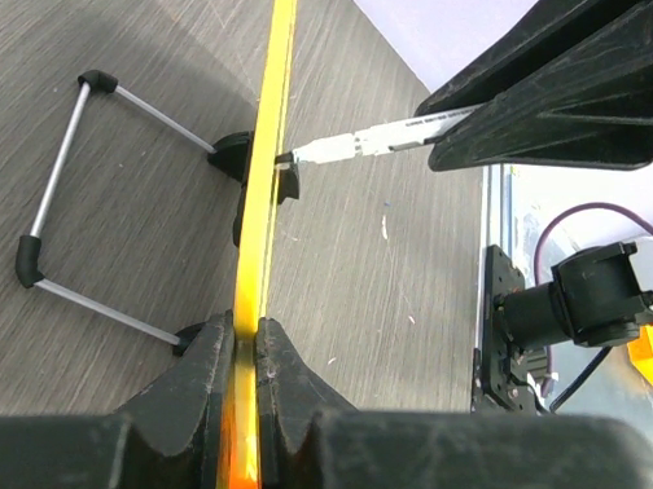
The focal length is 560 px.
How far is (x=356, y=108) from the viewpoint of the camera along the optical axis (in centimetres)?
58.5

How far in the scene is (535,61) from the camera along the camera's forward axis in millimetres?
197

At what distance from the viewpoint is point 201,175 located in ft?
1.25

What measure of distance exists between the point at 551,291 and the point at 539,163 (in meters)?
0.41

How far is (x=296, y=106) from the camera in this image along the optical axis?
50.1cm

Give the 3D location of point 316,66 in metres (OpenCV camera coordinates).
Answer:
(-0.011, -0.174, 0.556)

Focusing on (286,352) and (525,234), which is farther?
(525,234)

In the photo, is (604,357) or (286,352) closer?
(286,352)

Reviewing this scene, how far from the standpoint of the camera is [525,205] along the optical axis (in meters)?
0.85

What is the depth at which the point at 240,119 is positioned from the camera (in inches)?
17.16

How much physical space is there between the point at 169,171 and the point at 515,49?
0.772 feet

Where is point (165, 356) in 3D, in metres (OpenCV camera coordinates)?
(-0.091, 0.063, 0.306)

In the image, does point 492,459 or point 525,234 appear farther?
point 525,234

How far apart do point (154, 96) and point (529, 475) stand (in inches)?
15.11

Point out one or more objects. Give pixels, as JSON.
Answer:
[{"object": "wire stand", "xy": [52, 185]}]

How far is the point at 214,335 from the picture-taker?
0.395 feet

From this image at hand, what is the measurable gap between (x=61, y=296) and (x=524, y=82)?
0.23m

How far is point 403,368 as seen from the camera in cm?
47.6
